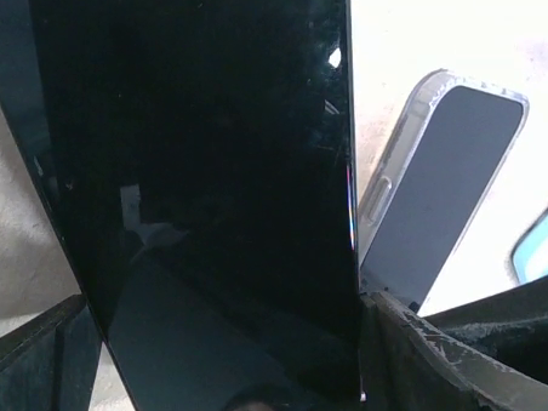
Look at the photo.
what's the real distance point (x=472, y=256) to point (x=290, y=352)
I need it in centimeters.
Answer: About 19.2 cm.
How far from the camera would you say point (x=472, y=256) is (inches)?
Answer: Point (x=472, y=256) sits about 12.0 in away.
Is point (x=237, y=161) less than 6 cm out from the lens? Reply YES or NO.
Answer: NO.
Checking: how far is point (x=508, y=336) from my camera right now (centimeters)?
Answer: 15.3 cm.
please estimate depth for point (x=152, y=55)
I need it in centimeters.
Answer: Around 10.3 cm.
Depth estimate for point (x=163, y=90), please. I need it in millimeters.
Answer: Looks like 106 mm.
